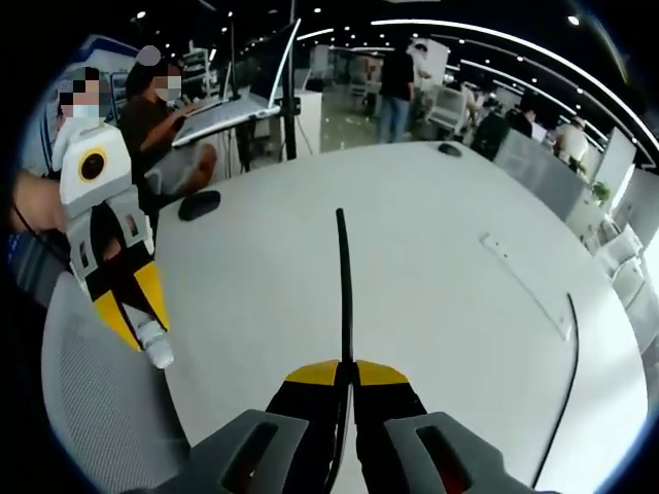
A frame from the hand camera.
Tell me the distance from the viewpoint to the spot at (x=288, y=348). Report lengths in centimetres. -> 23.3
More than 20 centimeters between the camera and the spot at (x=277, y=336)? -> yes
In this picture, how far from the camera is the spot at (x=265, y=148) in centimetres? -> 221.5
What depth does the camera see the spot at (x=244, y=308) at in centimetres? -> 26.1
How much more remote from the camera is the spot at (x=443, y=250) than the spot at (x=339, y=307) in centimetres? -> 8.1
Range to the spot at (x=310, y=337) in centimetres? -> 24.5
